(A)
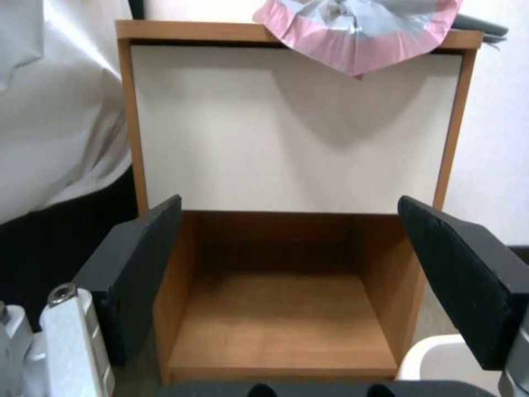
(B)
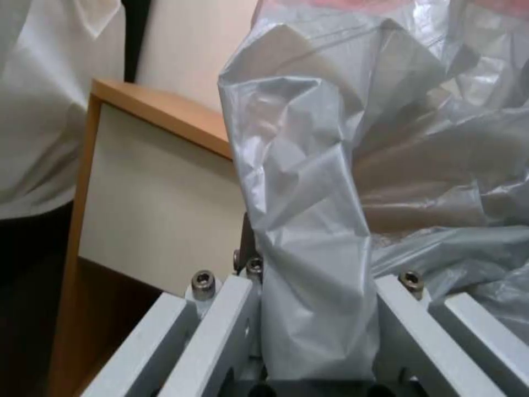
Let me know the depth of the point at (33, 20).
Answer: 274 mm
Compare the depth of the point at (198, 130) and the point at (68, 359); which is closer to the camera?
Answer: the point at (198, 130)
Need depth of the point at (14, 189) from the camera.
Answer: 284 mm
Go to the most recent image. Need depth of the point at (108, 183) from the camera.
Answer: 315 mm
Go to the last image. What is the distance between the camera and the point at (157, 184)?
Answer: 316 mm
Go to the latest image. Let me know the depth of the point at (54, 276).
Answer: 379 mm
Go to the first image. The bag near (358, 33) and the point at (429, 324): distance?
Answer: 586 mm
